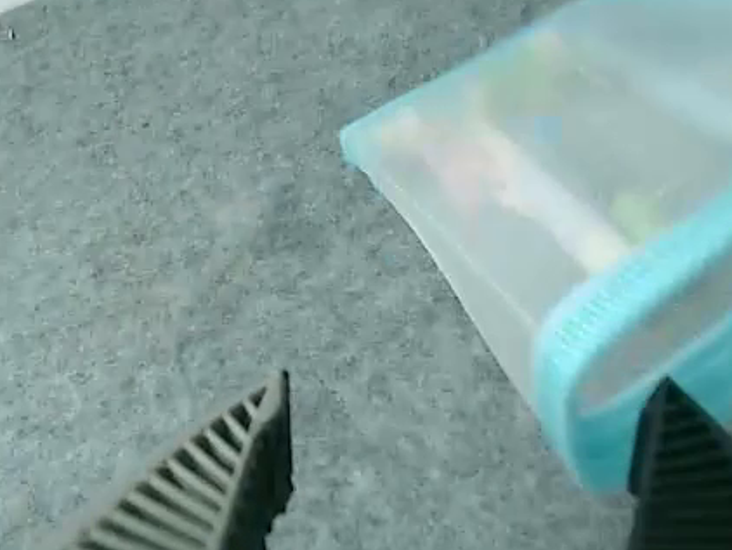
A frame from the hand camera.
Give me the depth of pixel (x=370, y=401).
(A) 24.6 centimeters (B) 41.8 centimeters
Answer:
(A)
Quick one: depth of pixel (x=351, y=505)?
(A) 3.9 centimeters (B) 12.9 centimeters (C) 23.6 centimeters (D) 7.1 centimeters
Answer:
(C)
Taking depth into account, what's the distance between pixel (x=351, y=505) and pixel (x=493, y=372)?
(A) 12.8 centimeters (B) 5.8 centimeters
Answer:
(B)
